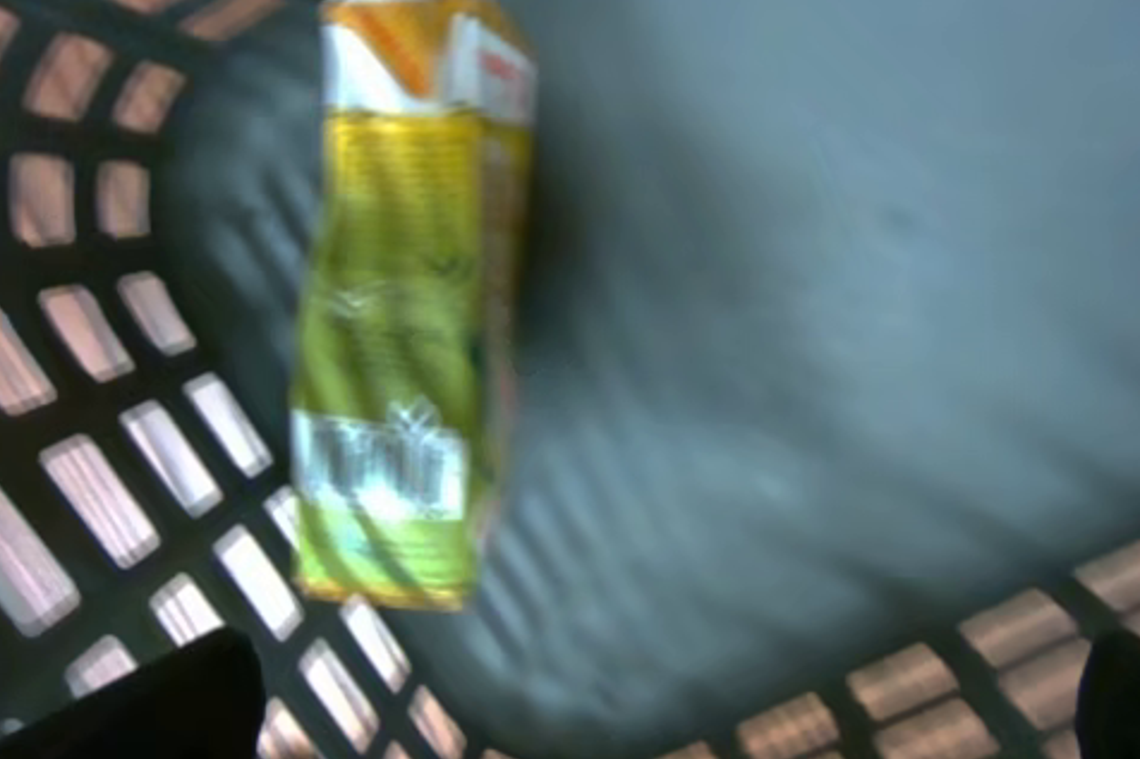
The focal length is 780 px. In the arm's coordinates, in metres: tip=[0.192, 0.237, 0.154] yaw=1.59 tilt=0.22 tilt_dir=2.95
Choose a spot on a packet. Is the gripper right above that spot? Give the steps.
Packet: pixel (401, 374)
Where the gripper would land: (632, 401)
Offset right in the picture: about -0.050 m
Offset up in the picture: about 0.020 m
Picture right, in the arm's axes = (cos(yaw), sin(yaw)) = (cos(1.59), sin(1.59)) = (-0.019, 1.000)
Picture up, in the arm's axes = (-sin(yaw), cos(yaw)) = (-1.000, -0.019)
Move = offset right * picture right + offset up * picture up = -0.050 * (-0.019, 1.000) + 0.020 * (-1.000, -0.019) = (-0.019, -0.050) m
New position = tip + move = (0.192, 0.237) + (-0.019, -0.050) = (0.173, 0.187) m
Distance to move = sqrt((-0.019)^2 + (-0.050)^2) = 0.053 m
Lined up (within 0.02 m)? 0.053 >= 0.02, so no
